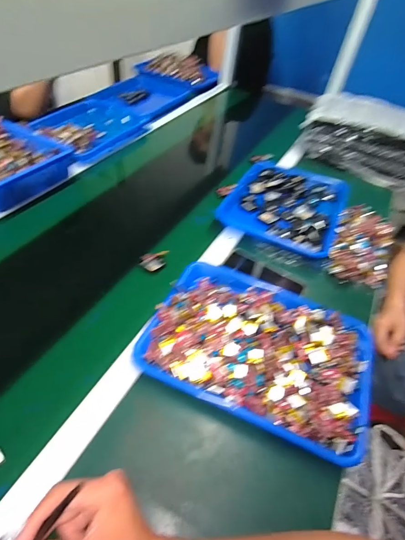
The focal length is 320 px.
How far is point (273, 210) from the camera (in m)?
0.76
